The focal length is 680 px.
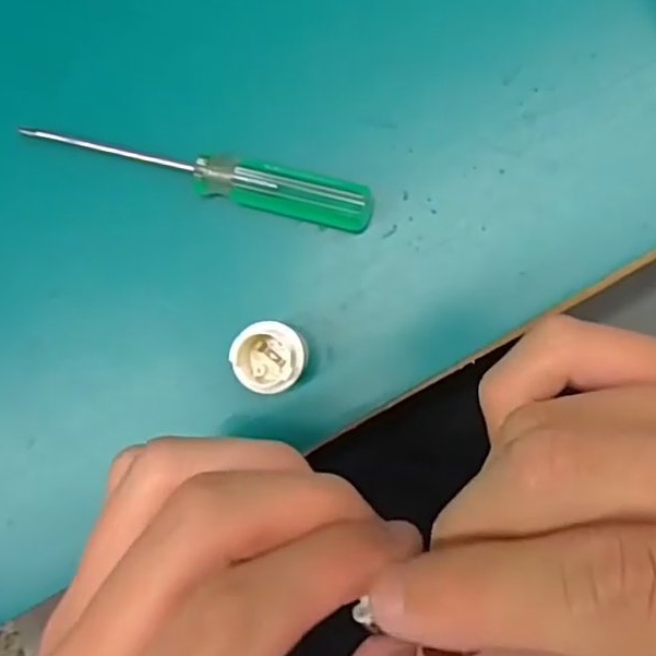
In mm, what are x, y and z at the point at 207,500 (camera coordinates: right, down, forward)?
(-23, 34, 142)

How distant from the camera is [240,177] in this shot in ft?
0.713

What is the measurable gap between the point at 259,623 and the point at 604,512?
0.064 m

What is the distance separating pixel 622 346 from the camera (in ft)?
0.493

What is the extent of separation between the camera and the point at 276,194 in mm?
218

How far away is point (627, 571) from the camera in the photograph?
0.103 m

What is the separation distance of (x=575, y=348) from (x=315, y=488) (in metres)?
0.067

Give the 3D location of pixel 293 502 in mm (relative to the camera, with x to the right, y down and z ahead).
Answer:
(-7, 37, 151)

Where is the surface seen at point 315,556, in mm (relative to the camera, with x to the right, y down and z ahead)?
(-2, 44, 137)

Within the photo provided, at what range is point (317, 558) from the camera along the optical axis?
0.136 meters

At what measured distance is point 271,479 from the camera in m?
0.154

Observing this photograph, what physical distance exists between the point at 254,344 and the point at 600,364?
4.27 inches

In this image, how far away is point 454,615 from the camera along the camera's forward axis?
117 millimetres

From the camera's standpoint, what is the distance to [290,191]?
0.711 feet

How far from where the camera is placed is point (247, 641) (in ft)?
0.418
